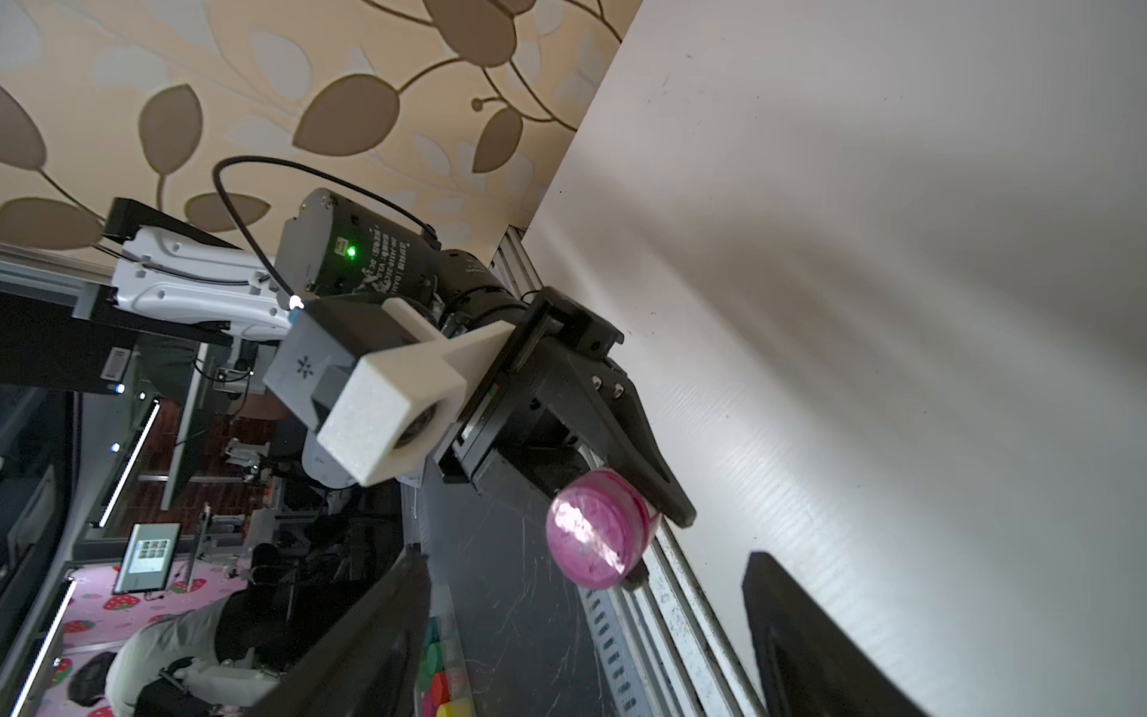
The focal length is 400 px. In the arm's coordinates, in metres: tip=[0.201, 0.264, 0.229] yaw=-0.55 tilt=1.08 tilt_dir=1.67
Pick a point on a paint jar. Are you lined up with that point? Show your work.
Paint jar: pixel (603, 524)
Where the gripper would land if lowered straight down: (869, 533)
Error right in the image ≈ -0.021 m
Error up in the image ≈ 0.009 m
Image right, in the arm's axes = (cos(yaw), sin(yaw)) = (cos(-0.55), sin(-0.55)) = (0.853, -0.523)
Image up, in the arm's axes = (-sin(yaw), cos(yaw)) = (0.523, 0.853)
Move = error right × image right + error up × image up = -0.021 × (0.853, -0.523) + 0.009 × (0.523, 0.853) = (-0.013, 0.019) m
New position = tip + move = (0.201, 0.264) + (-0.013, 0.019) = (0.188, 0.283) m
Length of the move = √((-0.013)² + 0.019²) = 0.023 m
Lined up (within 0.02 m)? 0.023 ≥ 0.02, so no
